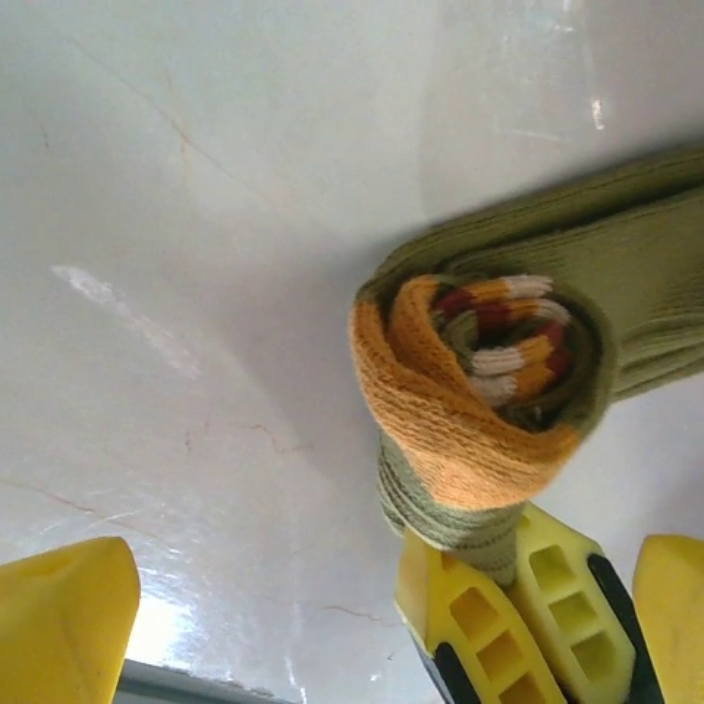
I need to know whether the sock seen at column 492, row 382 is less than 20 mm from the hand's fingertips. No
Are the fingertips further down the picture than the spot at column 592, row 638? No
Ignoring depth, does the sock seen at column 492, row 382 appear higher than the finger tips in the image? Yes
